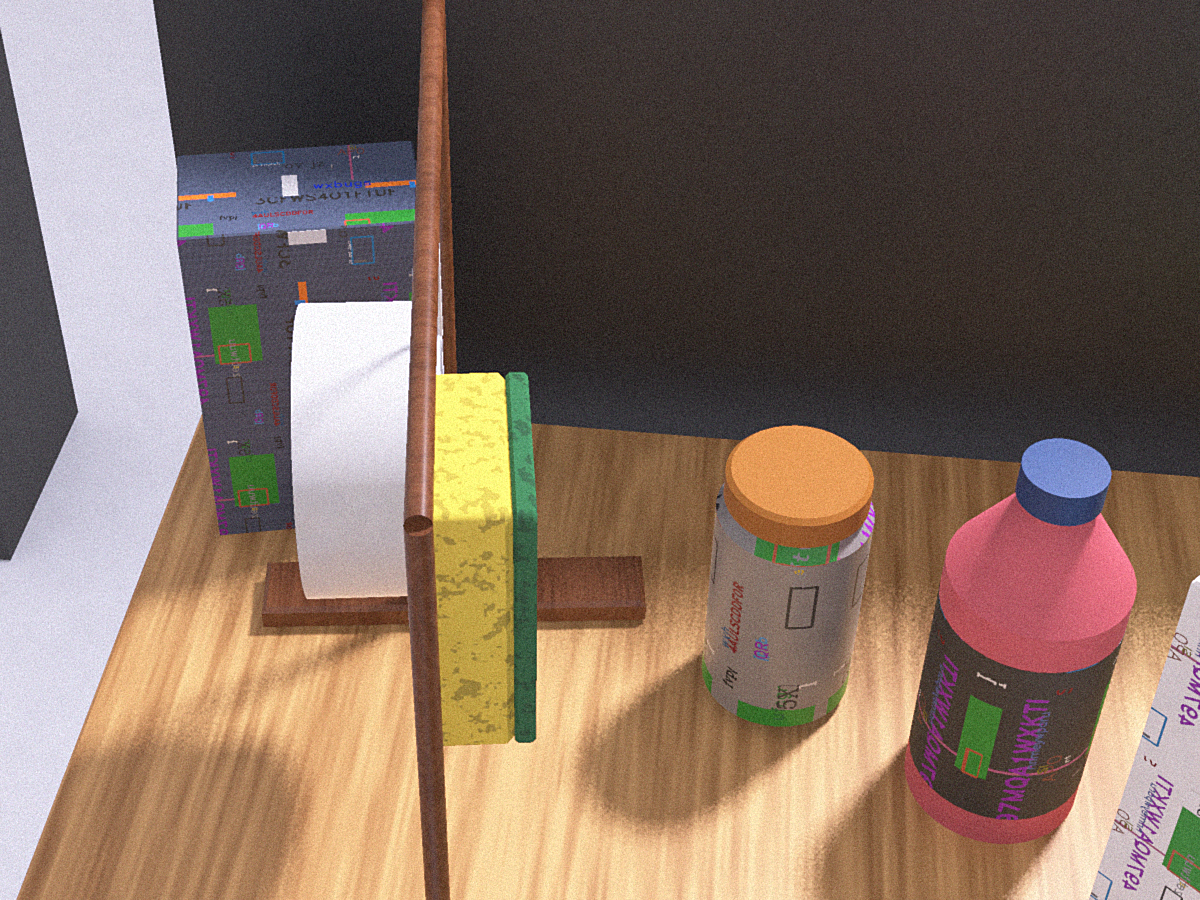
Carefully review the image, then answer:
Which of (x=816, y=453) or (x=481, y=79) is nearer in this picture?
(x=816, y=453)

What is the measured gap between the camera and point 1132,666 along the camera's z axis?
0.808 m

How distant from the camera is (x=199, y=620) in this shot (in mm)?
815

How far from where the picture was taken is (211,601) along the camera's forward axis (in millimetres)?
823

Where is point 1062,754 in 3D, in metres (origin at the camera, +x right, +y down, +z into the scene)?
(0.169, 0.111, 0.708)

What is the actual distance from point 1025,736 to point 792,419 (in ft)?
0.912

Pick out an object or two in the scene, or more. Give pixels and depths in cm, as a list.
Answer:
- bottle (1021, 652): 67.0 cm

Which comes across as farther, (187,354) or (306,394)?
(187,354)

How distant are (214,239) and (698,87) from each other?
0.714ft

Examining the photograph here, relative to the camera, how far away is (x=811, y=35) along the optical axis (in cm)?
80.3

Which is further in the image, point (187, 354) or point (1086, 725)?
point (187, 354)

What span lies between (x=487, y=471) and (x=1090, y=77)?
0.425 metres

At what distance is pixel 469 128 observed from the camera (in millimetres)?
849

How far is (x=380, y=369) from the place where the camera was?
0.630 m

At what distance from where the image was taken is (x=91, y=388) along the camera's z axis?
7.128 ft

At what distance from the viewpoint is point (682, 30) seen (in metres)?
0.807

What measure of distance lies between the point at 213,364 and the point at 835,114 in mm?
282

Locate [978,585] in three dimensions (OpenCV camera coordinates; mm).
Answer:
(131, 47, 672)
